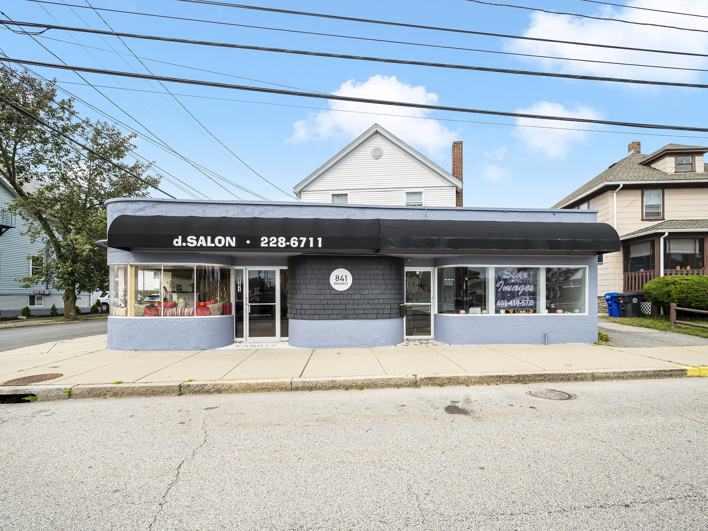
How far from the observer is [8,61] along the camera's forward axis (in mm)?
7622

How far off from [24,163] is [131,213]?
1903cm

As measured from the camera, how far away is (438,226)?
31.5ft

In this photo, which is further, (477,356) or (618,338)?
(618,338)

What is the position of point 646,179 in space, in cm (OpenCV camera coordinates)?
(1526, -445, 1901)

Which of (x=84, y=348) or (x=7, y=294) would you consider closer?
(x=84, y=348)

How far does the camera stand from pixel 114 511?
2.99 meters

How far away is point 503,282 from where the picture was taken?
34.8 ft

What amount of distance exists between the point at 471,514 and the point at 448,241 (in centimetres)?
724

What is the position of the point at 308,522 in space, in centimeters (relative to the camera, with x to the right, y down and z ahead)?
(-33, 191, 278)

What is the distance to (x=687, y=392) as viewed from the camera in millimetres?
6070

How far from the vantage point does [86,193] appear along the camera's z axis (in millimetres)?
23469

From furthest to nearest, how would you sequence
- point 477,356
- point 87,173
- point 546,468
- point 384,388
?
point 87,173 > point 477,356 > point 384,388 > point 546,468

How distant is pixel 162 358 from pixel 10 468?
512 cm

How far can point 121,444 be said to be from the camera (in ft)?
14.2

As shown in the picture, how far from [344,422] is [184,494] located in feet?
7.06

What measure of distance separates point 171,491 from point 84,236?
23.5 m

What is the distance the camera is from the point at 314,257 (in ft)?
33.1

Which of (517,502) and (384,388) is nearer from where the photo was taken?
(517,502)

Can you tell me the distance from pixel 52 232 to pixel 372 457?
2633 centimetres

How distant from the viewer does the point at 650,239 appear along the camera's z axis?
17.8 metres

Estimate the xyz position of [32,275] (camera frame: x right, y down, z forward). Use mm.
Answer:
(-21463, 664, 25401)

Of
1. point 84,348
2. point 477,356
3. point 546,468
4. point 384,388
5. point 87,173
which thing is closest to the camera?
point 546,468
